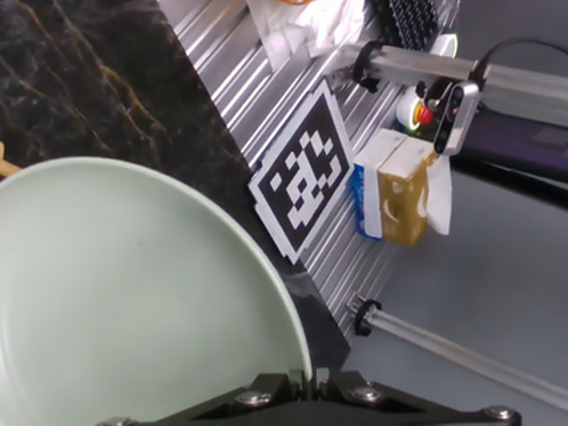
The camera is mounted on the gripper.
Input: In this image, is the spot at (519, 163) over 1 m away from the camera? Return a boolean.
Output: False
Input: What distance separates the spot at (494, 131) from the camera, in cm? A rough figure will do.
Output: 97 cm.
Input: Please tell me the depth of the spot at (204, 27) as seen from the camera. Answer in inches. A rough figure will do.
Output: 22 in.
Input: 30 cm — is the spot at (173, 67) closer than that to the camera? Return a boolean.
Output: False
